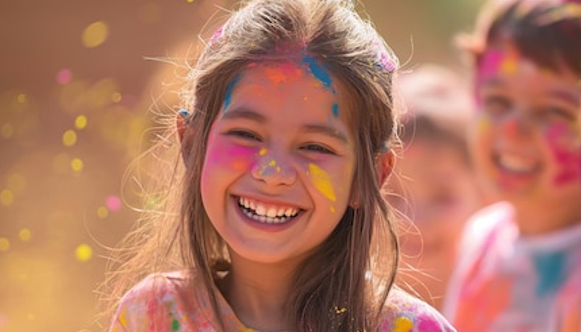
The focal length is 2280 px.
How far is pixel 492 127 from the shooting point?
6.49 m

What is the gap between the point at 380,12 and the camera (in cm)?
1661

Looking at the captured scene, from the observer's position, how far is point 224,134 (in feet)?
13.2

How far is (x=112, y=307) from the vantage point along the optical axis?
4355 millimetres

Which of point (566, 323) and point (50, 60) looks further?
point (50, 60)

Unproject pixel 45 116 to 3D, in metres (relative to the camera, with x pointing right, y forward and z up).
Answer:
(-1.18, 10.98, 0.24)

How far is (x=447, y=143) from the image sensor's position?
790cm

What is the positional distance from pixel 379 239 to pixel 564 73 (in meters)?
2.20

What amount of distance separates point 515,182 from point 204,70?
2.53 metres

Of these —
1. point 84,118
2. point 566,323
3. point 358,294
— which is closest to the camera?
point 358,294

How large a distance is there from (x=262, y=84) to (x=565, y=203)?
8.56 feet

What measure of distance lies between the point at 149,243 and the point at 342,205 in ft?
1.68

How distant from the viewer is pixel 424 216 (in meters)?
7.79

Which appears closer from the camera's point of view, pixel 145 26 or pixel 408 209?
pixel 408 209

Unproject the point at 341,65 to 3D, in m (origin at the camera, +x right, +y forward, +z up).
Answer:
(0.09, 4.06, 0.18)

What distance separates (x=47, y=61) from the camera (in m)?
13.1

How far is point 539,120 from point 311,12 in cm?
229

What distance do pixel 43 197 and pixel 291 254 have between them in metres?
3.98

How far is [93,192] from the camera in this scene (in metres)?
9.38

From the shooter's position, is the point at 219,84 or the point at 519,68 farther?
the point at 519,68

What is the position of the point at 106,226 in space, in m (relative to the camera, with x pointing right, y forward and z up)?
(-0.73, 9.02, -0.24)

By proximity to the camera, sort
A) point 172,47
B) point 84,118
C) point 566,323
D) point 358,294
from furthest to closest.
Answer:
point 172,47, point 84,118, point 566,323, point 358,294

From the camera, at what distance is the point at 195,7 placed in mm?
10577
